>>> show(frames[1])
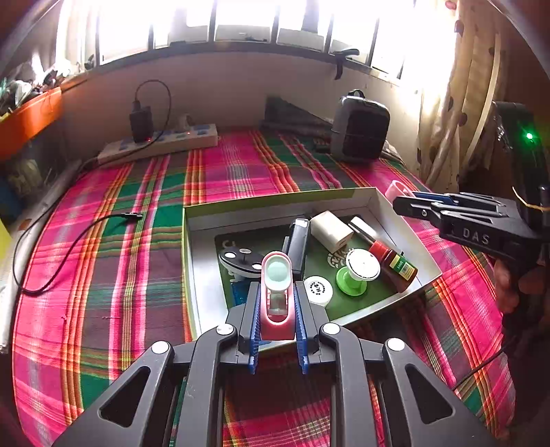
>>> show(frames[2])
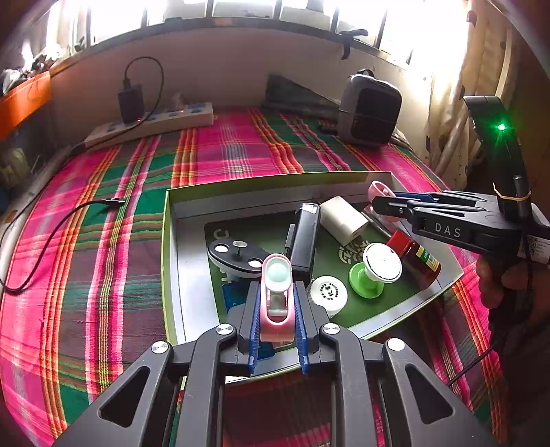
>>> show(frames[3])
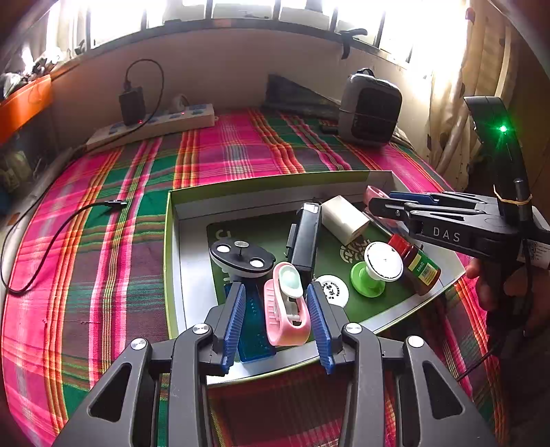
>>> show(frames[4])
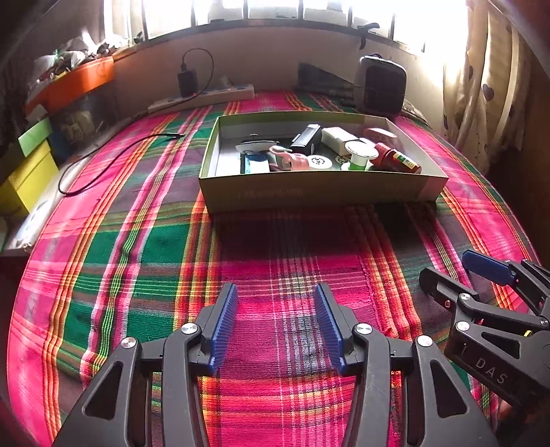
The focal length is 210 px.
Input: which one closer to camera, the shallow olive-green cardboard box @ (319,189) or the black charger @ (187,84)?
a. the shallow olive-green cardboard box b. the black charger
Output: a
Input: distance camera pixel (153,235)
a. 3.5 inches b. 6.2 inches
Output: b
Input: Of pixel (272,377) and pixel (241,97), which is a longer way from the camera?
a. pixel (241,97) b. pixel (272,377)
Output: a
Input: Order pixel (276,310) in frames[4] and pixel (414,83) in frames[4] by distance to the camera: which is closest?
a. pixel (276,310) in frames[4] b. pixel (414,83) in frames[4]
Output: a
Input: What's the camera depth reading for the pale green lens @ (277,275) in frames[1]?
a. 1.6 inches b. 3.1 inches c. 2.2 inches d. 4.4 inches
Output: d
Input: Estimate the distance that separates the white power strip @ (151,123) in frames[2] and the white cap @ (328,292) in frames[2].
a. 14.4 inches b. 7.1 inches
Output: a
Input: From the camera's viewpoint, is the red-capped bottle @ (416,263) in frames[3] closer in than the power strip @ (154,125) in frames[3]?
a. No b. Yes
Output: b
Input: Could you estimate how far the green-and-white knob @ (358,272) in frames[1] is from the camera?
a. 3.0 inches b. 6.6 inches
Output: b
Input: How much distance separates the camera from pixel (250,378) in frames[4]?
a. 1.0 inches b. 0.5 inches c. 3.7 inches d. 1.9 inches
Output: c
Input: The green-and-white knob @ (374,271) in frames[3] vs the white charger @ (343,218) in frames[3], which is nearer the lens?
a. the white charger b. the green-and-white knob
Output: b
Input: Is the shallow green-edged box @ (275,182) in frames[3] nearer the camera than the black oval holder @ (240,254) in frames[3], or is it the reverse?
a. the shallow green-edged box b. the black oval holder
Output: b
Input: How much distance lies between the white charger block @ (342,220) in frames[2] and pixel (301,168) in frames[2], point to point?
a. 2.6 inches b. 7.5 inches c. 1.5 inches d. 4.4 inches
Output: d
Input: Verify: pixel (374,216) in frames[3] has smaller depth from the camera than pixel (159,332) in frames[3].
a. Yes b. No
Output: b
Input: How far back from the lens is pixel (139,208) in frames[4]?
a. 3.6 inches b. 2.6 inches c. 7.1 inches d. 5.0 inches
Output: c
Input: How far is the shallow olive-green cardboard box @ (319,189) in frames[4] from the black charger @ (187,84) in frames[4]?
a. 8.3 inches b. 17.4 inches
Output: b
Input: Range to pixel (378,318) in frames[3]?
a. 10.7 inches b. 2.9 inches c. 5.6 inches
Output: c
